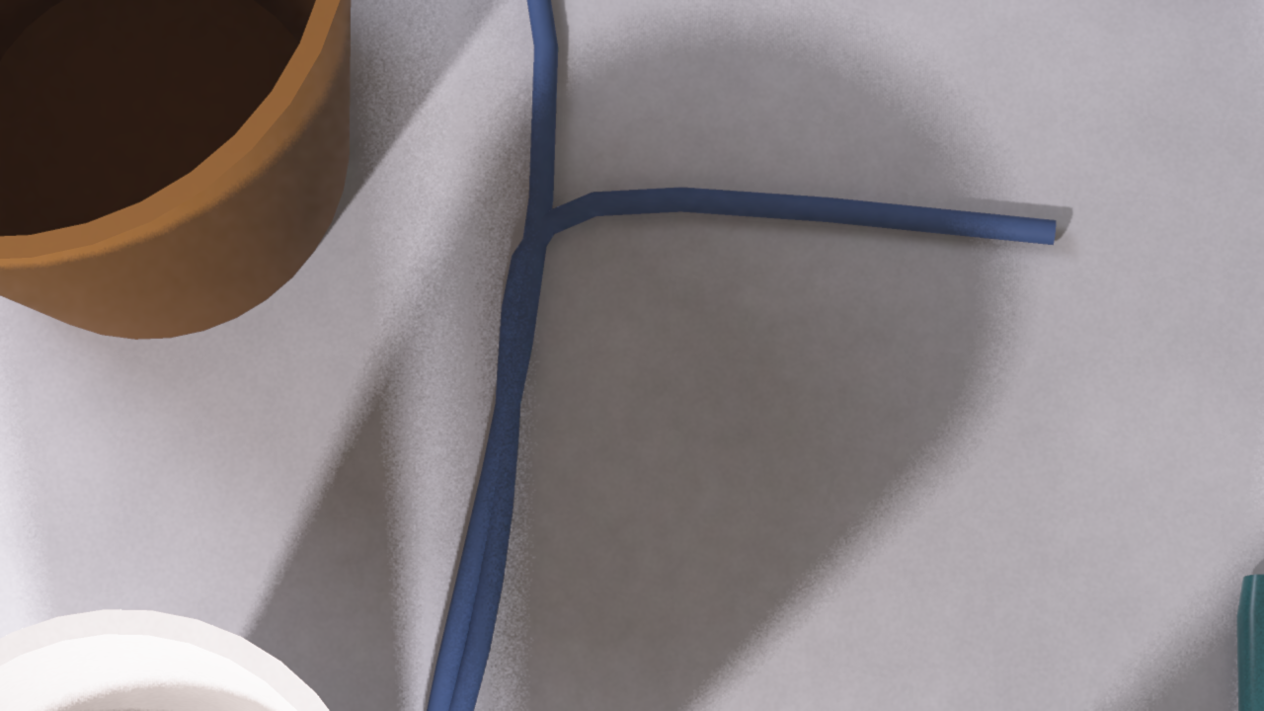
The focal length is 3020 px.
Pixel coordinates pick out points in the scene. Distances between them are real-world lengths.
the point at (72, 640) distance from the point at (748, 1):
180 mm.
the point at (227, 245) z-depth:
427 mm.
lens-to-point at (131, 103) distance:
487 mm.
